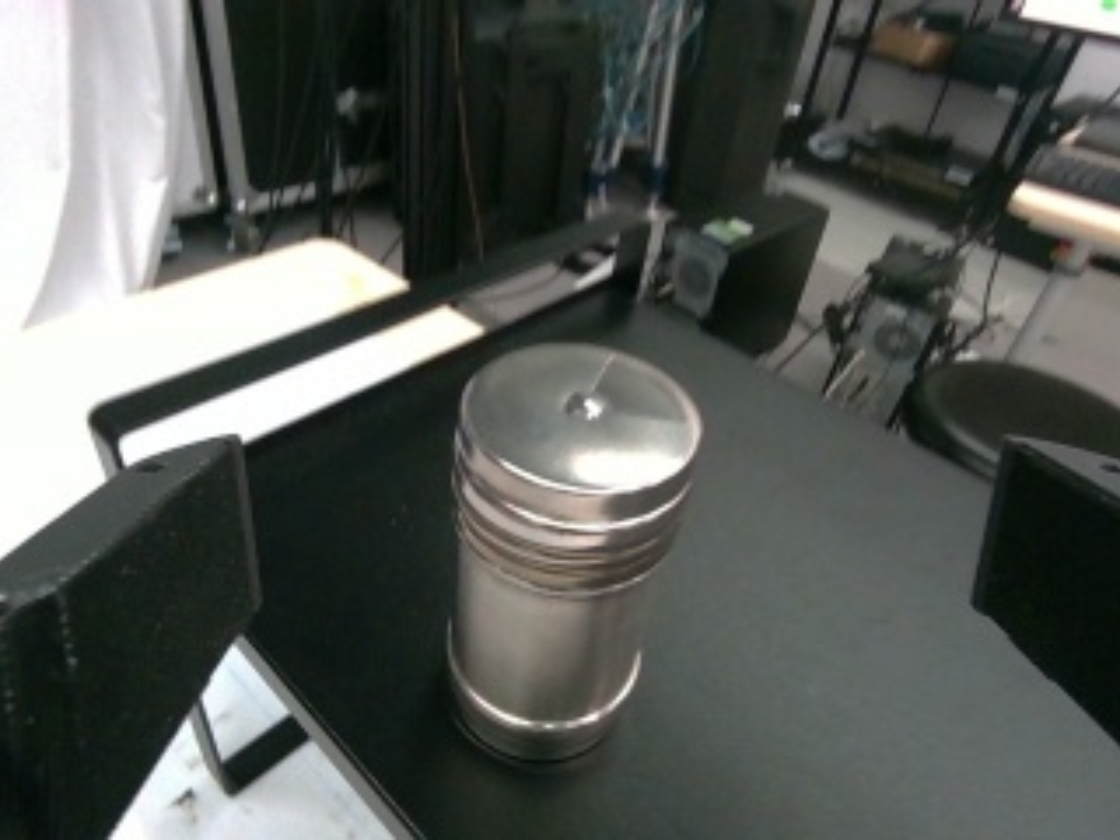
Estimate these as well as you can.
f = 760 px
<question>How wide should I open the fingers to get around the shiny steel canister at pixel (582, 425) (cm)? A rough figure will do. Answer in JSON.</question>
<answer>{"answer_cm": 3}</answer>
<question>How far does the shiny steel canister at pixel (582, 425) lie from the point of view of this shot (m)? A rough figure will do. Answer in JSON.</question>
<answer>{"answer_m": 0.12}</answer>
